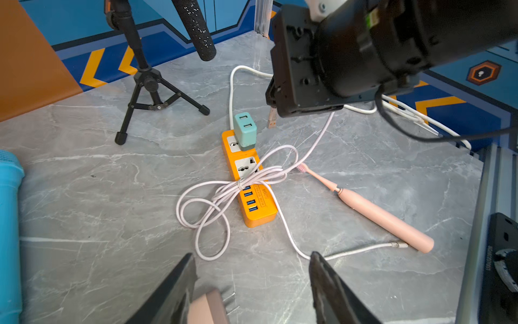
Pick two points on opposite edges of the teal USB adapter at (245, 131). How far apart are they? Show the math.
Actual size ≈ 5.5 cm
Edges: (240, 113), (250, 148)
Size in the image = √((250 − 240)² + (148 − 113)²) = 36 px
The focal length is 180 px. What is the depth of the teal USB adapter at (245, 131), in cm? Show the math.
Distance = focal length × actual size / size in the image = 180 × 5.5 / 36 = 27.5 cm
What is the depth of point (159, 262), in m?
0.236
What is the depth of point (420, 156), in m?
0.384
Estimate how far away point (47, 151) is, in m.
0.306
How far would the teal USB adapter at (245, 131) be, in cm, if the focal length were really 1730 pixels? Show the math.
Distance = focal length × actual size / size in the image = 1730 × 5.5 / 36 = 264.3 cm
